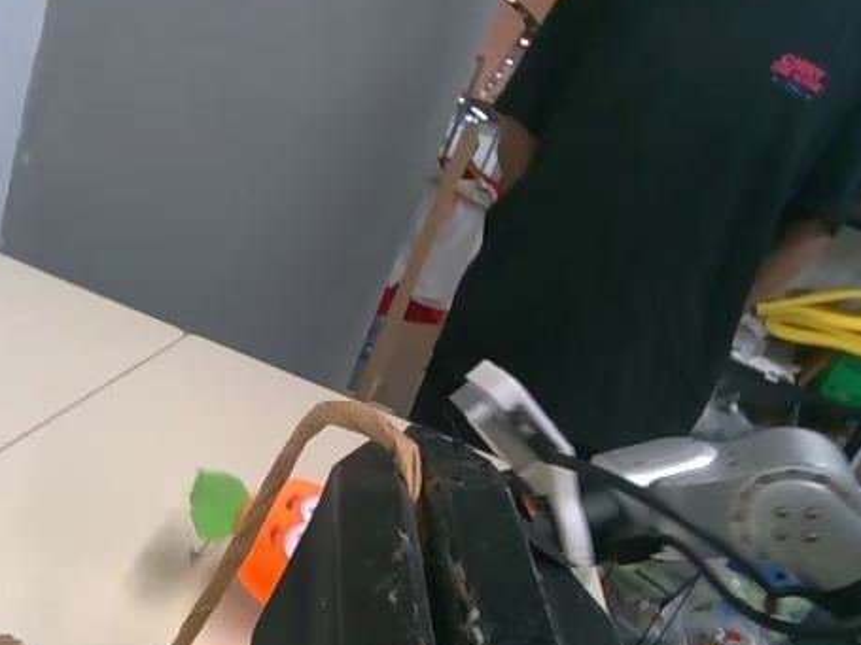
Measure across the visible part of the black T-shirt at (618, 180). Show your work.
Real span ≈ 40.5 cm
Endpoints: (502, 132), (808, 258)
Span in pixels = √((808 − 502)² + (258 − 132)²) = 331 px
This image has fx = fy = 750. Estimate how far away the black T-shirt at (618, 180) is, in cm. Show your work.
Distance from the camera = focal length × real span ÷ span in pixels = 750 × 40.5 ÷ 331 = 91.8 cm
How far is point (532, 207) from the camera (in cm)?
89.8
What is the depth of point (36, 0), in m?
0.833
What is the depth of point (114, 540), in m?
0.382
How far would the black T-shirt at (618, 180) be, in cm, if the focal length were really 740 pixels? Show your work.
Distance from the camera = focal length × real span ÷ span in pixels = 740 × 40.5 ÷ 331 = 90.5 cm
